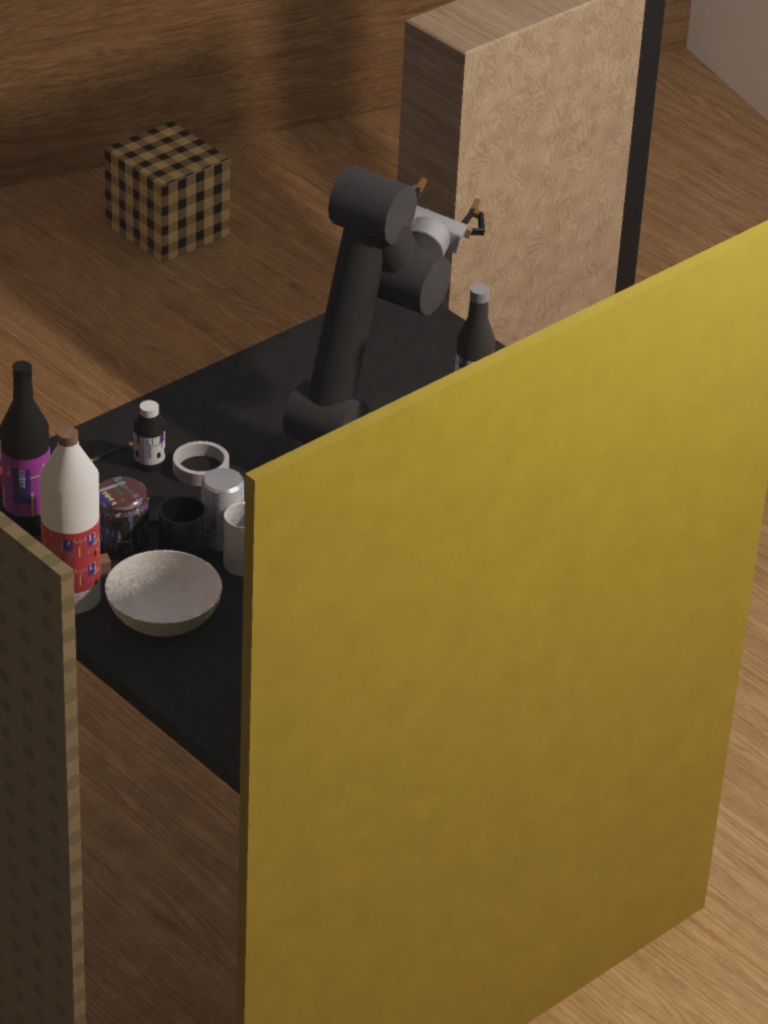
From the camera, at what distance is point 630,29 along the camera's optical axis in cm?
557.9

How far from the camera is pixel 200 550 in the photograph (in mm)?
4689

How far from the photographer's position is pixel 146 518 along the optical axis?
15.443ft

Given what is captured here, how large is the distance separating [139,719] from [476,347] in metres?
1.450

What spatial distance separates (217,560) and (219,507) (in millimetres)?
93

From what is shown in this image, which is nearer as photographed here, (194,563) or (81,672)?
(194,563)

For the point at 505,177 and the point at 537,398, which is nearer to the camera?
the point at 537,398

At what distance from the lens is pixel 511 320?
5768mm

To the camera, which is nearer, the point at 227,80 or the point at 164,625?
the point at 164,625

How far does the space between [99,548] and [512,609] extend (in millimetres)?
634

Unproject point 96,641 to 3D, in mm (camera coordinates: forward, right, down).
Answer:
(4556, -435, 196)

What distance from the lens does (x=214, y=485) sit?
4677 mm

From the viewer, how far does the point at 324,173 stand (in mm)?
7429

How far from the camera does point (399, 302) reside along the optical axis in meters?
4.766

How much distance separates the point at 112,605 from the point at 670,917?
1.381m

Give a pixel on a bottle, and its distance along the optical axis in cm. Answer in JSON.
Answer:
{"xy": [149, 438], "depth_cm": 485.9}

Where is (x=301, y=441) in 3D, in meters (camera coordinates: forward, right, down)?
(4.926, -0.135, -0.115)

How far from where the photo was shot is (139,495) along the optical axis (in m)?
4.685
